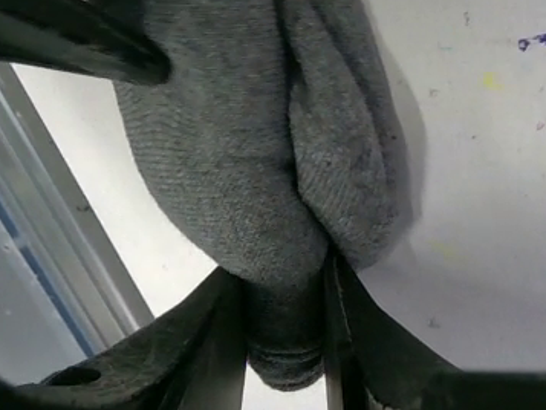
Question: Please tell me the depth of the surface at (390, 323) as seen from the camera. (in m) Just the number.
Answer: 0.098

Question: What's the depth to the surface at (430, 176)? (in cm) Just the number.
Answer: 12.3

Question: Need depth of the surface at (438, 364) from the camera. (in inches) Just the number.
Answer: 3.2

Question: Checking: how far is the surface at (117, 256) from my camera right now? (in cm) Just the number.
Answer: 24.4

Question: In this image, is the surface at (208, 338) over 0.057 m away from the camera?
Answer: Yes.

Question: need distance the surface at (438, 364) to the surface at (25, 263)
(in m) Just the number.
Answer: 0.262

